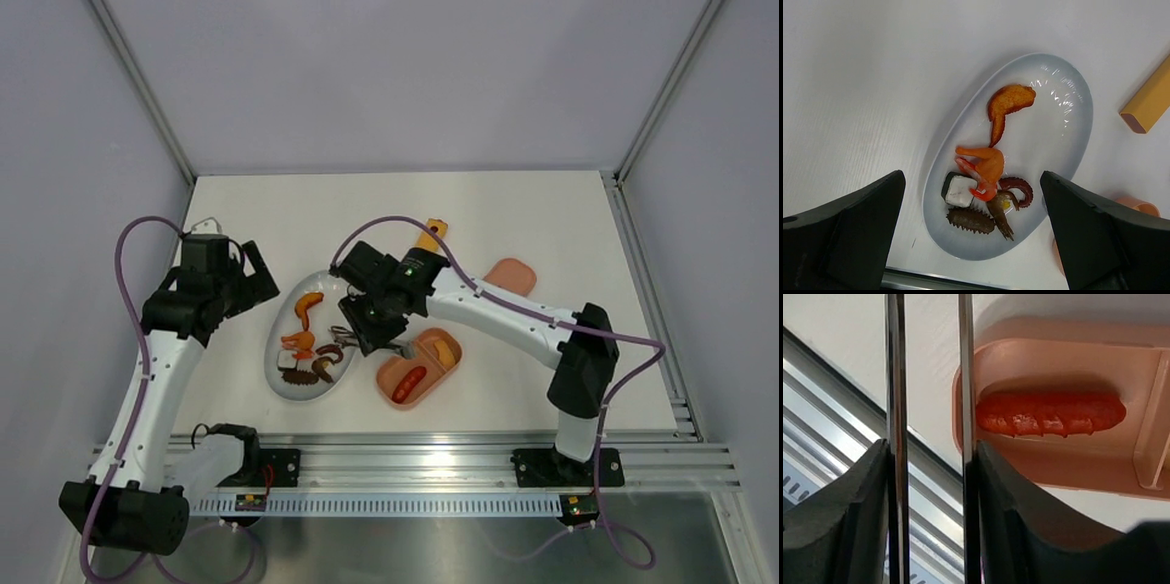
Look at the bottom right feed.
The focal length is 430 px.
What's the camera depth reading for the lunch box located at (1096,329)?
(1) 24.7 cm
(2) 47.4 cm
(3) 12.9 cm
1
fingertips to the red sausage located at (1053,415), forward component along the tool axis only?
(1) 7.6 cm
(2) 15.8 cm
1
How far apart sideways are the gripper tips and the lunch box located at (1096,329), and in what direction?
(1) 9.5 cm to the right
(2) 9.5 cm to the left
1
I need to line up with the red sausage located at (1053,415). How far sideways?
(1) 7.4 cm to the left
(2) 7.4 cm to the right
2
